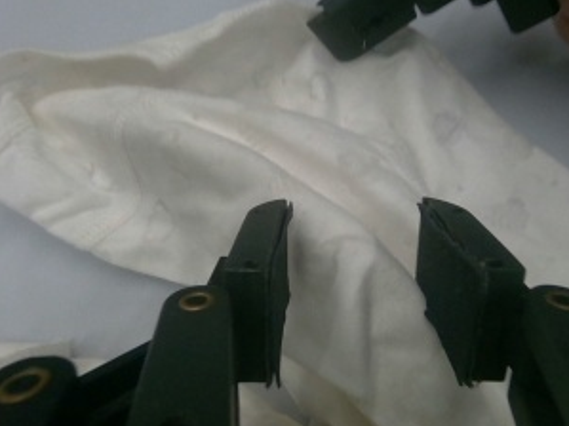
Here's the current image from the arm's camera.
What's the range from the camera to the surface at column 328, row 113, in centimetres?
17.7 centimetres
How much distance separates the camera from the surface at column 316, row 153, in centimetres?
11.4 centimetres
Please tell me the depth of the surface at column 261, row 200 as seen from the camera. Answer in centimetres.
10.4 centimetres
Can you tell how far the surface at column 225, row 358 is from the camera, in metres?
0.055 metres
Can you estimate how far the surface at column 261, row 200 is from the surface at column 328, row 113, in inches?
3.4 inches
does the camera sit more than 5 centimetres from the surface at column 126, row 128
yes
